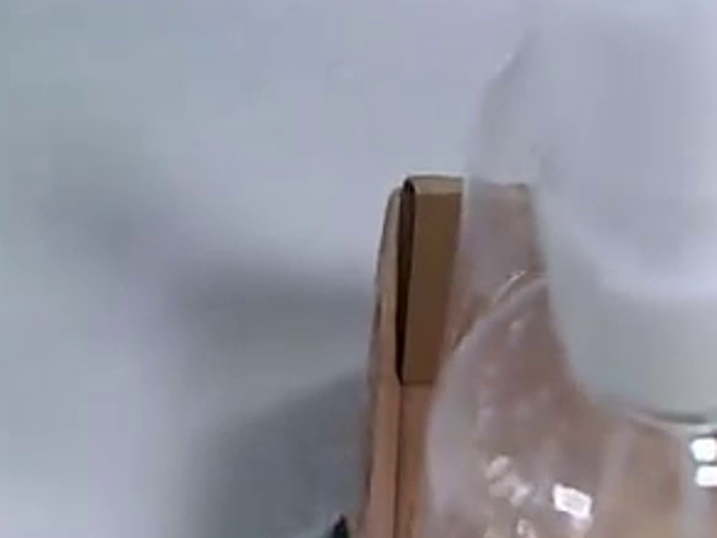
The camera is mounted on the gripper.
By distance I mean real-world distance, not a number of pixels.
**Point (195, 401) from point (340, 239), distance?**
2.1 inches

**Give me the depth of point (8, 281).**
9.6 inches

**How far away from the viewer does point (101, 382) sit?**
8.9 inches

**Answer this for the image: point (268, 524) closer to the camera than point (340, 239)?**
yes

**Which has the larger distance to the camera, point (195, 401) or point (465, 97)?**
point (465, 97)

**How far do you reckon point (155, 173) is from point (465, 97)?**
3.2 inches

**So how far away from us is point (155, 173) in this picture?**
10.5 inches

